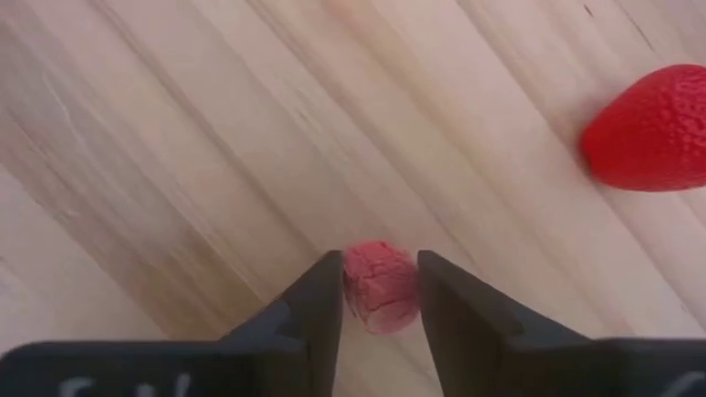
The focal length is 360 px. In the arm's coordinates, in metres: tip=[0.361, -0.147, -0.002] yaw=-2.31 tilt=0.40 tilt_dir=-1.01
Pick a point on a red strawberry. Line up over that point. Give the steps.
Red strawberry: pixel (648, 130)
Going straight down, the gripper lands at: (385, 260)
Offset right in the picture ≈ 0.083 m
Offset up in the picture ≈ 0.041 m
Picture right, in the arm's axes = (cos(yaw), sin(yaw)) = (cos(-2.31), sin(-2.31)) = (-0.674, -0.739)
Picture up, in the arm's axes = (-sin(yaw), cos(yaw)) = (0.739, -0.674)
Move = offset right × picture right + offset up × picture up = 0.083 × (-0.674, -0.739) + 0.041 × (0.739, -0.674) = (-0.026, -0.089) m
Goal = tip + move = (0.361, -0.147) + (-0.026, -0.089) = (0.335, -0.236) m
Distance to move = √((-0.026)² + (-0.089)²) = 0.093 m
Lined up before the move (within 0.02 m)? 0.093 ≥ 0.02, so no
